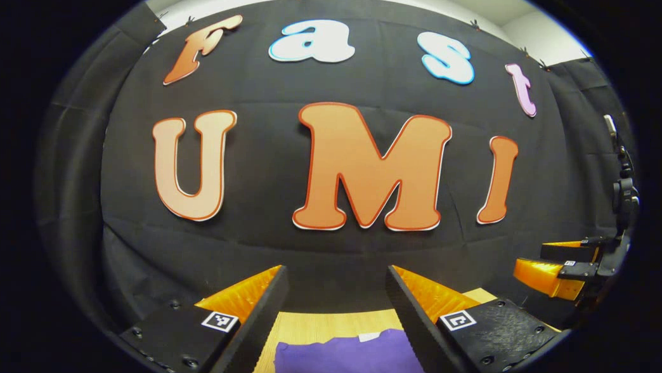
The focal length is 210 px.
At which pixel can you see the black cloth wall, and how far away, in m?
(335,248), 0.475 m

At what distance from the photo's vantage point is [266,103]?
418mm

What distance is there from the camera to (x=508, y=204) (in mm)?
487

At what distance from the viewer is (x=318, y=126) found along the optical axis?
1.385 feet

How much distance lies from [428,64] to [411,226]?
50.9 cm

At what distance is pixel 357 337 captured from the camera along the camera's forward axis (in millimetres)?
439

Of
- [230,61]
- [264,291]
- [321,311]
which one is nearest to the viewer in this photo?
[264,291]

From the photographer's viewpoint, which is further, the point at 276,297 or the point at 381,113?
the point at 381,113

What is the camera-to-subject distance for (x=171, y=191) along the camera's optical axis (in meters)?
0.43

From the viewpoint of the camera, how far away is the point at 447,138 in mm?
438

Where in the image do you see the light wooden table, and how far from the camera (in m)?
(323, 323), 0.506 m

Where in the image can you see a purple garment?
[347,367]

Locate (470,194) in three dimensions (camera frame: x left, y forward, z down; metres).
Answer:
(-0.390, 0.472, 0.024)

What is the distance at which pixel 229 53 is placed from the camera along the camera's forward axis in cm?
40.0

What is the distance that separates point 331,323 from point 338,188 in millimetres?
495

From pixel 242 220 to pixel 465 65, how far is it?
82.9cm

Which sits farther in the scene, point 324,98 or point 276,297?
point 324,98

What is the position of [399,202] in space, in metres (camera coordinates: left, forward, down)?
(-0.160, 0.455, 0.043)

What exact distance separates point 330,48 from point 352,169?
0.37 metres

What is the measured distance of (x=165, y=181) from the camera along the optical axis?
1.404 ft
